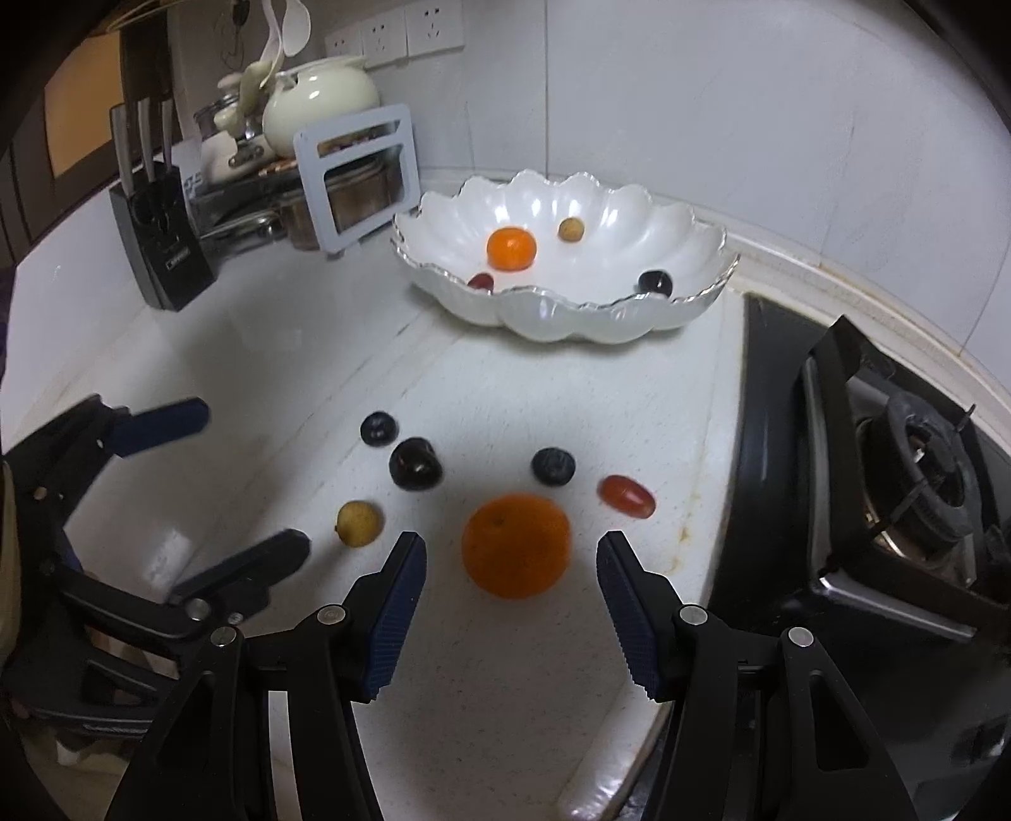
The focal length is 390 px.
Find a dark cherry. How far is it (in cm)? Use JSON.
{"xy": [414, 464], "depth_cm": 18.9}
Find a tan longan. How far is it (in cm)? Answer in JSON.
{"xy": [358, 522], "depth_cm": 17.1}
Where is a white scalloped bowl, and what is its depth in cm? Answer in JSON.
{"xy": [688, 315], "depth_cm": 23.1}
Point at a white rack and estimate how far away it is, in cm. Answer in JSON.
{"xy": [359, 173], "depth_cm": 37.5}
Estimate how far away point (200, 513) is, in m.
0.190
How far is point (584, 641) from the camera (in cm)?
15.1
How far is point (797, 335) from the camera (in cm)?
28.5
